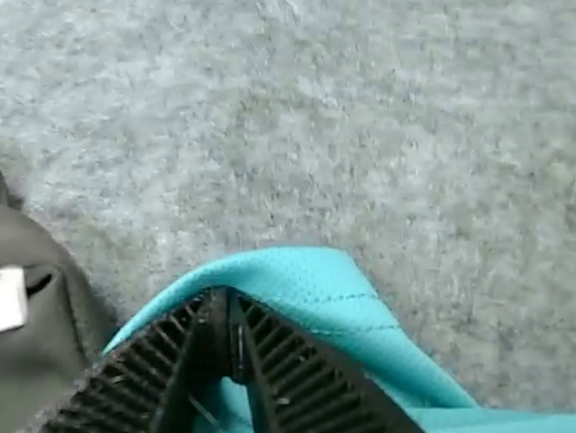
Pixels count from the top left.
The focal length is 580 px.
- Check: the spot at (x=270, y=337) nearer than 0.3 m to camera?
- Yes.
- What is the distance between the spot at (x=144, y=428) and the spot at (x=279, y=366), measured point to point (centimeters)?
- About 2.6 cm apart.
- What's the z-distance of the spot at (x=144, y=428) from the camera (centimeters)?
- 8.9 cm or so.
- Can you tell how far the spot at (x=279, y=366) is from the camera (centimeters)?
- Depth: 10.4 cm.
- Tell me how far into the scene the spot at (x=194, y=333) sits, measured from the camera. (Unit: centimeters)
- It's roughly 11.8 cm from the lens.
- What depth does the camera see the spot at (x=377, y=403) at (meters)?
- 0.094 m from the camera.
